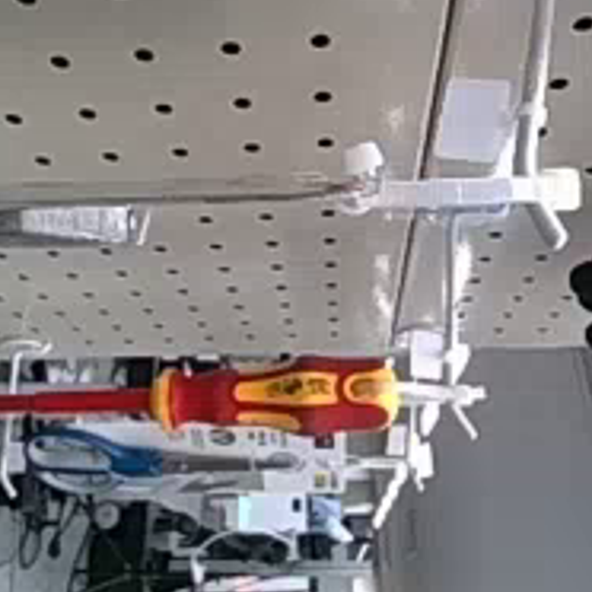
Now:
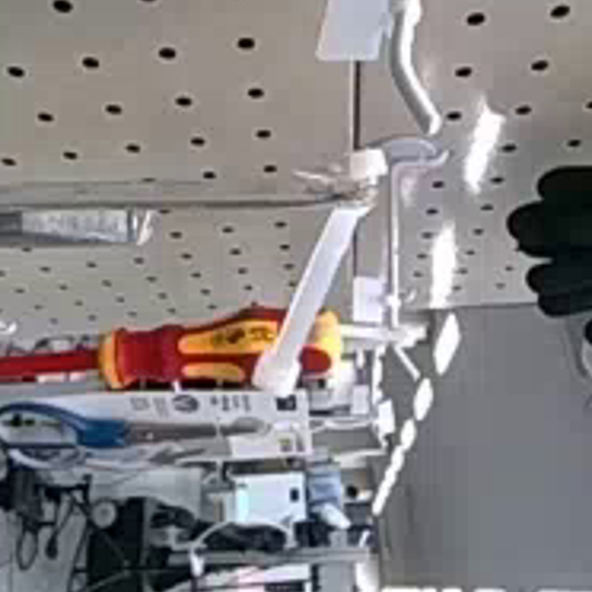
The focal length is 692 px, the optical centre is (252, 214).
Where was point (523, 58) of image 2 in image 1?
out of view
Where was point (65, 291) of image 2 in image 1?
[104, 315]
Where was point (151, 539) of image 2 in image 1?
[152, 543]
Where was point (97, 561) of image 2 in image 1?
[98, 563]
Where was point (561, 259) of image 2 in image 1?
out of view
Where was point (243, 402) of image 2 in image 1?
[280, 438]
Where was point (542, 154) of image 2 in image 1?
out of view
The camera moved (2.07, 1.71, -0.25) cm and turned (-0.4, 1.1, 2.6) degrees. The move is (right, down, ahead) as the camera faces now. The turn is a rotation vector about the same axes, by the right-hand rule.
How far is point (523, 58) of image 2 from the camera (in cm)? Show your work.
Same point in image 1: out of view, so can't triangulate
Depth: about 26.0 cm
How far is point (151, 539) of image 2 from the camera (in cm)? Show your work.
Same point in image 1: (152, 543)
Lens distortion: small
With the camera's turn undone = (152, 543) rotated by (0.4, -1.1, -2.6) degrees = (154, 542)
Parallax in x = 154 - 151 = 3 px, too small to triangulate
Depth: about 357.9 cm
